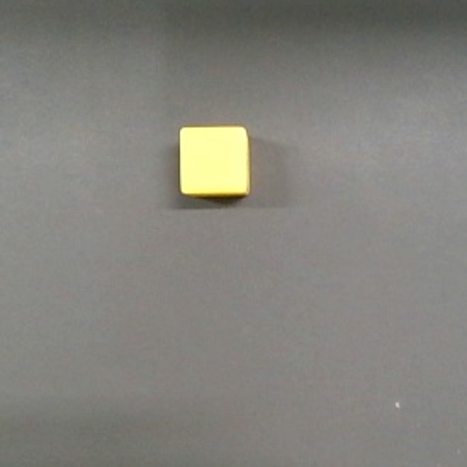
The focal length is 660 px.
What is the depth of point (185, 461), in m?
0.576
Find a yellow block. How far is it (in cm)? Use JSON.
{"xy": [213, 151], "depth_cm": 49.6}
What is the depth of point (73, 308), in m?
0.565
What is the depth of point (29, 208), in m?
0.557
